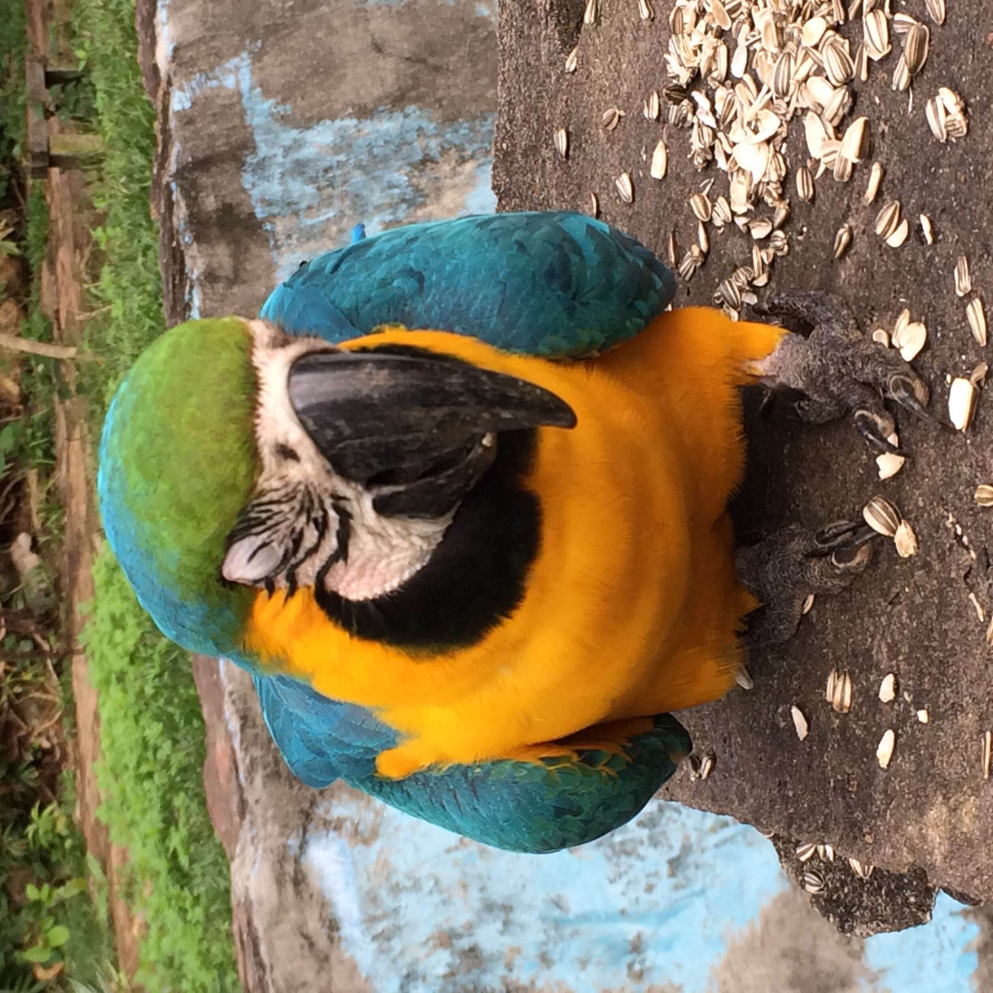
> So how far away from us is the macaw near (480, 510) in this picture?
0.464 m
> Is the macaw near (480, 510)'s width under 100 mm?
no
